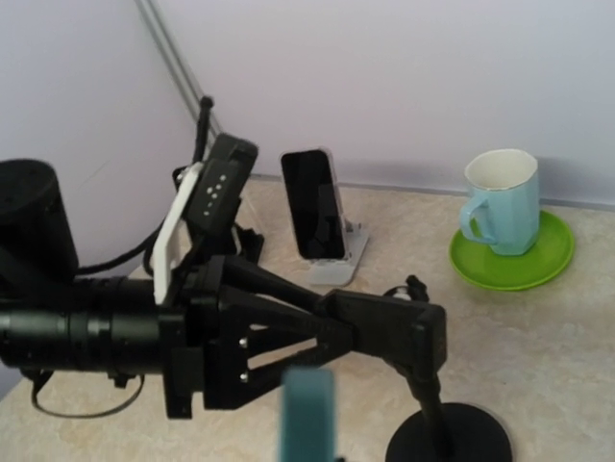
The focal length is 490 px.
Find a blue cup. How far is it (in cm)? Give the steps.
Location: (503, 175)
Edge pixels: (499, 149), (499, 254)
Apparent size = 254 - 149 = 105 px
Physical size ≈ 12.5 cm
Distance from the camera = focal length · physical size / apparent size = 490 · 12.5 / 105 = 58.3 cm
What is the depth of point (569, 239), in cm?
53.8
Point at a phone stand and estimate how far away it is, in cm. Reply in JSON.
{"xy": [325, 271], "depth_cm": 67.0}
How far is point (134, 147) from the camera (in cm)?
89.4
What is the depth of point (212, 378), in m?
0.248
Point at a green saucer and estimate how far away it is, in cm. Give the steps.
Location: (483, 269)
Edge pixels: (455, 268), (574, 240)
Apparent size = √((574 - 455)² + (268 - 240)²) = 122 px
Physical size ≈ 14.6 cm
Distance from the camera = focal length · physical size / apparent size = 490 · 14.6 / 122 = 58.6 cm
